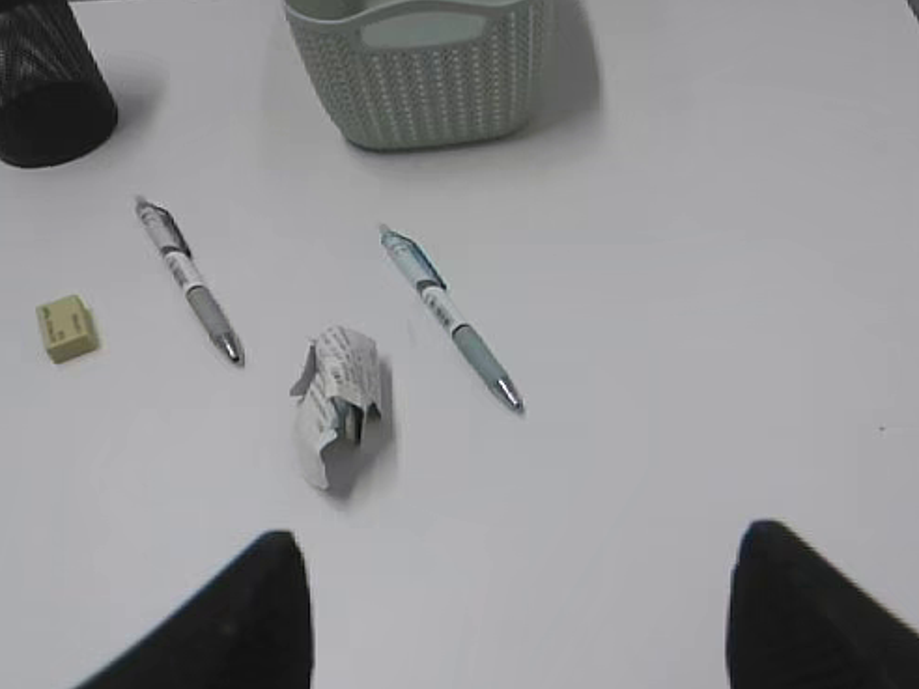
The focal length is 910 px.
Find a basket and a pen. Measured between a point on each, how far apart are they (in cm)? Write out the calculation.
Basket: pixel (410, 70), depth ≈ 48.9 cm
Pen: pixel (406, 253), depth ≈ 48.0 cm
Gap across the image ≈ 9.8 cm
Depth gap = 48.9 - 48.0 = 0.9 cm
Straight-line distance = sqrt(gap across the image^2 + depth gap^2) = sqrt(9.8^2 + 0.9^2) = 9.8 cm
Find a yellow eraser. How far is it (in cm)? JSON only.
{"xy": [66, 322], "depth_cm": 45.6}
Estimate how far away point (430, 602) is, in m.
0.36
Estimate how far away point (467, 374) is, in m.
0.43
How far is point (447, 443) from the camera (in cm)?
41.2
